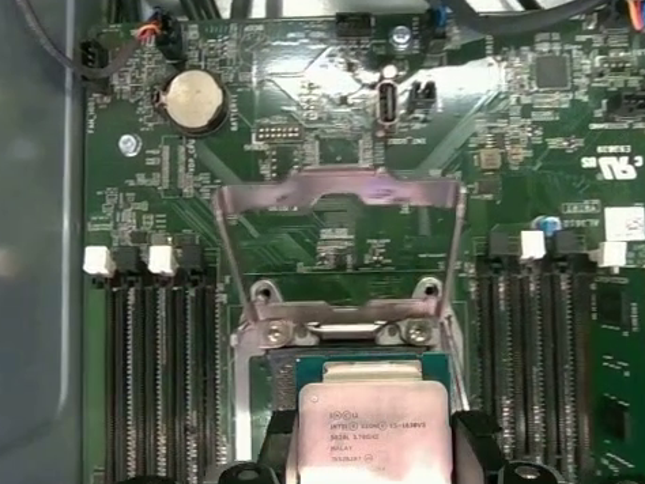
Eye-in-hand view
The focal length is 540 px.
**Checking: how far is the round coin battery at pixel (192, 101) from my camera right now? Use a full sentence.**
Seen from the camera, the round coin battery at pixel (192, 101) lies at a depth of 18.2 centimetres.

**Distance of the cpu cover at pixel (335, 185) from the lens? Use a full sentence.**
The distance between the lens and the cpu cover at pixel (335, 185) is 18.4 centimetres.

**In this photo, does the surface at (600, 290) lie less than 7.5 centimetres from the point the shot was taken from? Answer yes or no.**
No.

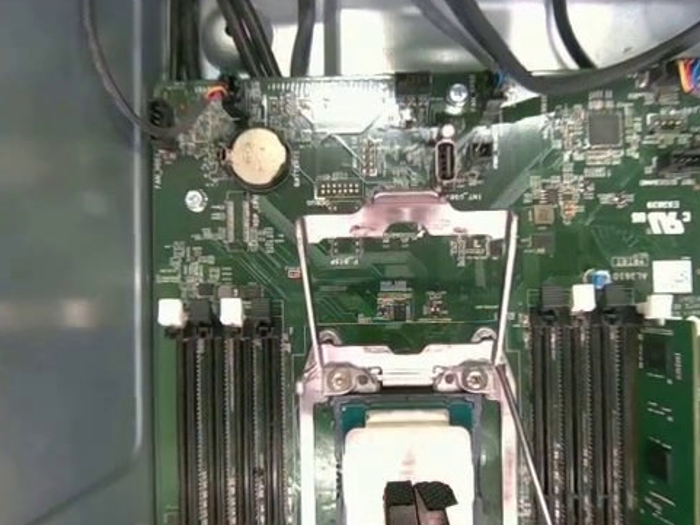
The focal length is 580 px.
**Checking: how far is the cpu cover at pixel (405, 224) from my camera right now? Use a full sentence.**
Seen from the camera, the cpu cover at pixel (405, 224) lies at a depth of 20.1 centimetres.

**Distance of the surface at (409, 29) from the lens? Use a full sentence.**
The distance between the lens and the surface at (409, 29) is 22.4 centimetres.

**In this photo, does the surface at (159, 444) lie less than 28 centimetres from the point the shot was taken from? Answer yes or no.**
Yes.

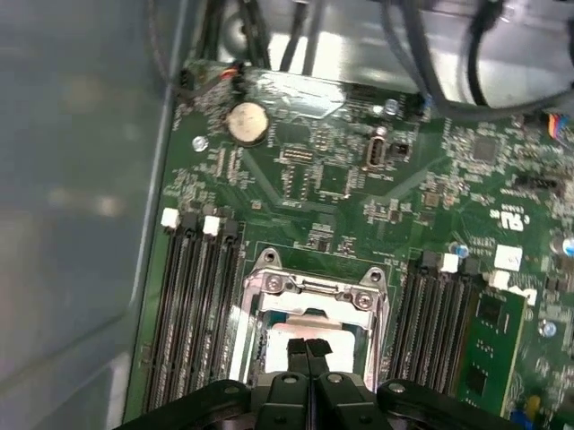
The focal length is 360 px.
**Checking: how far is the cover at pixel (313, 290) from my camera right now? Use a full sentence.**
Seen from the camera, the cover at pixel (313, 290) lies at a depth of 18.1 centimetres.

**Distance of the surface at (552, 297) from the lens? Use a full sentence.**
The distance between the lens and the surface at (552, 297) is 18.3 centimetres.

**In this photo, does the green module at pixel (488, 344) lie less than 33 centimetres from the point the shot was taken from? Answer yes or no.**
Yes.

